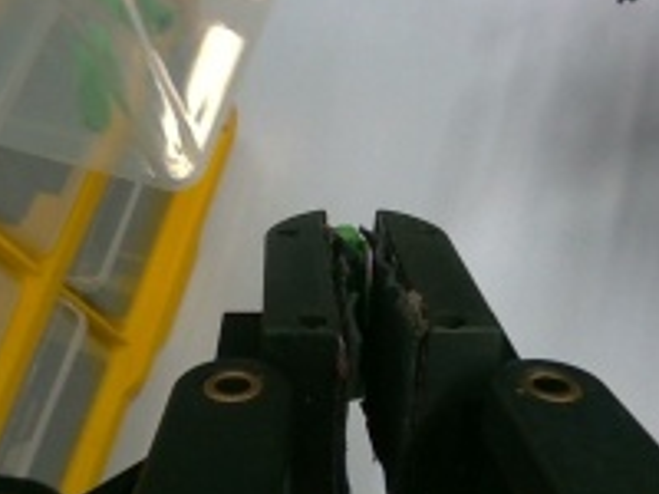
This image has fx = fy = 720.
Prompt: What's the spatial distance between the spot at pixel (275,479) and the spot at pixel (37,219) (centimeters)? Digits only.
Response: 20.1

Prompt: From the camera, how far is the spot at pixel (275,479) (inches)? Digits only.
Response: 2.4

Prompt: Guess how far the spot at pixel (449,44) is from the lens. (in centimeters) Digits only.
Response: 41.7

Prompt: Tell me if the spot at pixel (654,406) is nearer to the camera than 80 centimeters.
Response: Yes

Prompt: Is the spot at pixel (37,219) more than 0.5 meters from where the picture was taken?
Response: No

